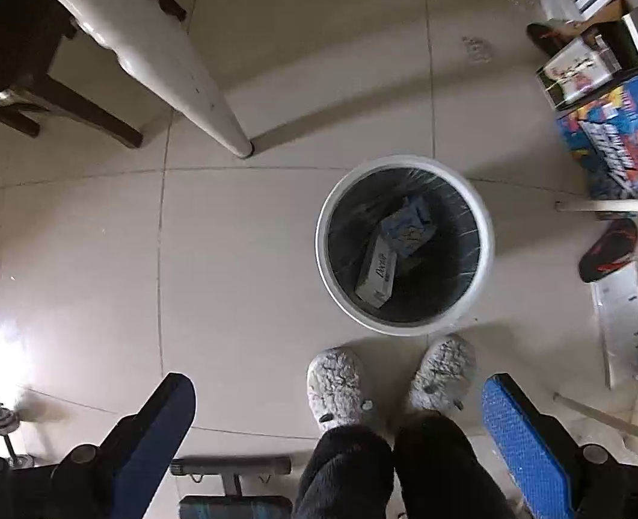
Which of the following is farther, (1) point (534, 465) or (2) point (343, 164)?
(2) point (343, 164)

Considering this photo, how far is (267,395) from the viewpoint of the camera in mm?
759

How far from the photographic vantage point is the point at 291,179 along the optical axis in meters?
0.750

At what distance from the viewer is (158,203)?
0.761 metres

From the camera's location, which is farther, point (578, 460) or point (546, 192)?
point (546, 192)

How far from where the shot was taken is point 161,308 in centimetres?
76.5

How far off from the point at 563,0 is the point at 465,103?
21.17 inches

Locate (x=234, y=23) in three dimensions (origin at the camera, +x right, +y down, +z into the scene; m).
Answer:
(-0.211, -0.576, 0.748)

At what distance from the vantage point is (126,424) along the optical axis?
0.084 m

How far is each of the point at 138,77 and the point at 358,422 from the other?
658 mm

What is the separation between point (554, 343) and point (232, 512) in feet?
2.775

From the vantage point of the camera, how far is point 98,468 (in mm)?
67

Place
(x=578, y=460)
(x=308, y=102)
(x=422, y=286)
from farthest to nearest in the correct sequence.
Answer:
(x=308, y=102) > (x=422, y=286) > (x=578, y=460)

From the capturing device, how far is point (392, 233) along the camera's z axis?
2.026ft

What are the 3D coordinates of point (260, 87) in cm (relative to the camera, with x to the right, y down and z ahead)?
(-13.4, -38.3, 74.9)

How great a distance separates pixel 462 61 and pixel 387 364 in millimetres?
724

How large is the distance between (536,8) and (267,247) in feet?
3.217

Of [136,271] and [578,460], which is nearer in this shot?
[578,460]

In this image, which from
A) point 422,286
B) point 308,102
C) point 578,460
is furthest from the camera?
point 308,102

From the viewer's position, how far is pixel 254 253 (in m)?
0.756

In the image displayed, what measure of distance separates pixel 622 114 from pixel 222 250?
2.909 ft

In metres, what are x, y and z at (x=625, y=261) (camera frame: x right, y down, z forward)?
(0.786, -0.004, 0.700)

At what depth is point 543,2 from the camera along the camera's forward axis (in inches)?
27.43
